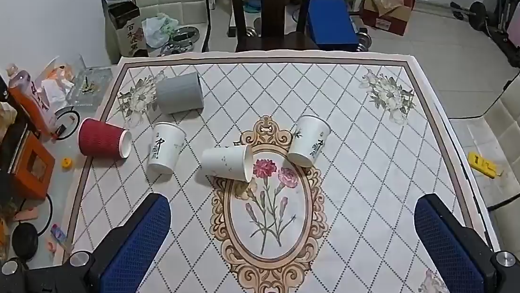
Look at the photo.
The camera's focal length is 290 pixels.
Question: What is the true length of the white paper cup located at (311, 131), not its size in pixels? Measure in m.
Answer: 0.105 meters

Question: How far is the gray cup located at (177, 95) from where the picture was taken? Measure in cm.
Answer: 62.0 centimeters

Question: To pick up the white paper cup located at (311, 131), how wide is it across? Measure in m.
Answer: 0.063 meters

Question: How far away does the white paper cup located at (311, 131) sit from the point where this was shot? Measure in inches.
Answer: 22.8 inches

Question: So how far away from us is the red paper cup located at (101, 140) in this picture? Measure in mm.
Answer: 525 millimeters

